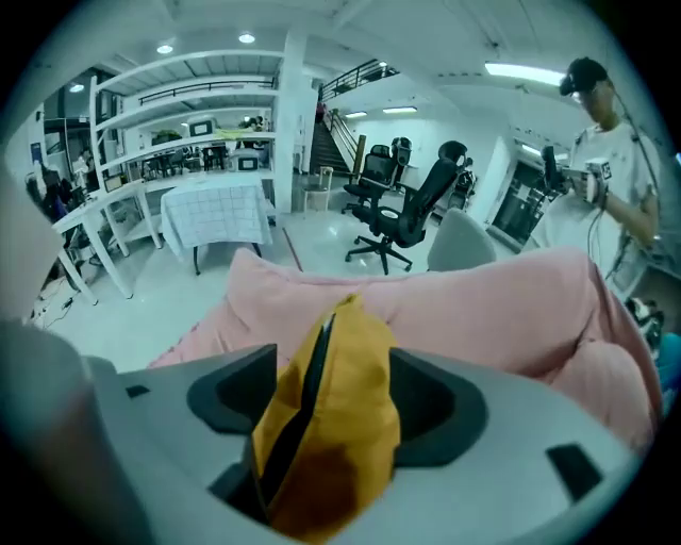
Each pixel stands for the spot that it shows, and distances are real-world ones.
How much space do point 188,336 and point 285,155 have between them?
203.9 centimetres

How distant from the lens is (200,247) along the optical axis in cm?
130.1

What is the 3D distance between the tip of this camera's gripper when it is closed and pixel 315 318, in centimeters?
16.5

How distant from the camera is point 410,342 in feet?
0.562

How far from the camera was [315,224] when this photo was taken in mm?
2019

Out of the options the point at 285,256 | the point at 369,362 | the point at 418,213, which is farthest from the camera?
the point at 285,256

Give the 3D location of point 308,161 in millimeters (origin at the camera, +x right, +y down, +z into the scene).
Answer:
(-587, -2696, 3500)

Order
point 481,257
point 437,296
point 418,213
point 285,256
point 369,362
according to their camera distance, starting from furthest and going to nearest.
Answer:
point 285,256
point 418,213
point 481,257
point 437,296
point 369,362

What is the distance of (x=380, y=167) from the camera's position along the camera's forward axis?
217.3 centimetres

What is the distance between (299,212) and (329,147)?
124.40 inches

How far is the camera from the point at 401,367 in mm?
68

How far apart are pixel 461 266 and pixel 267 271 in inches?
20.59

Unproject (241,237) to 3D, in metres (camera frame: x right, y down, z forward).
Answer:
(-0.616, -0.220, 0.996)

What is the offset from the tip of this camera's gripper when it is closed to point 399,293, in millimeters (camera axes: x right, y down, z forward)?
(99, -22, 100)

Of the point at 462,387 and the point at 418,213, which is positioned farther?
the point at 418,213

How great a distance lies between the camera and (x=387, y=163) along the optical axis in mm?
2103

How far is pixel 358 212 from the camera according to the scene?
1276mm

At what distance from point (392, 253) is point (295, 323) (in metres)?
1.339

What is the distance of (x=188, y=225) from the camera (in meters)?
0.798

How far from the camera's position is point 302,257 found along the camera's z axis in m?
1.431

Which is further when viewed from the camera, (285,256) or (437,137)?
(437,137)

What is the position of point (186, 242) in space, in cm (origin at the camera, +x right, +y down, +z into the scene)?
(-97.0, -18.9, 84.9)

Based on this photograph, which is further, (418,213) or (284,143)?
(284,143)

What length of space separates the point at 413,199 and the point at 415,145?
3953 mm

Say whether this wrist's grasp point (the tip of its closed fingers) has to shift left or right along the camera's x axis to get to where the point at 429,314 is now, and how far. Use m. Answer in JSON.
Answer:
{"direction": "right", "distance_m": 0.119}

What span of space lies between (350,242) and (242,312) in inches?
60.11

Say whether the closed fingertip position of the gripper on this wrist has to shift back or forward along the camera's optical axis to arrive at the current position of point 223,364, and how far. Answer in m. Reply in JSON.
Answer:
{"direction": "back", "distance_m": 0.056}
